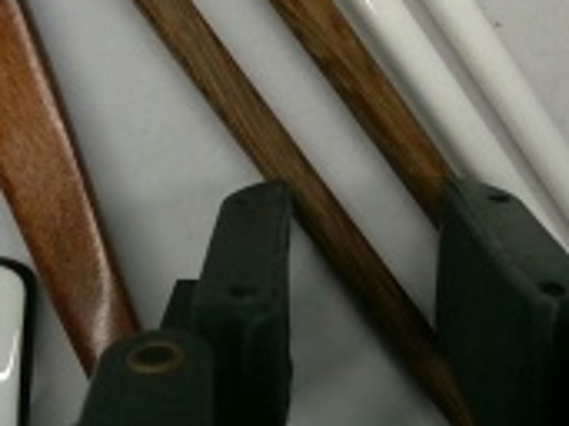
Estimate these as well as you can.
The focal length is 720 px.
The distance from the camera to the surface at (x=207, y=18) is 4.4 inches.
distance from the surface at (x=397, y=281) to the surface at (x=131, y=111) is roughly 1.9 inches
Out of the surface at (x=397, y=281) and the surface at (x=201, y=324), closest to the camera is the surface at (x=201, y=324).
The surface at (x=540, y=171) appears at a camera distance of 4.4 inches.
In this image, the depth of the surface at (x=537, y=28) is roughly 4.5 inches.
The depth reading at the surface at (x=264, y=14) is 4.4 inches.
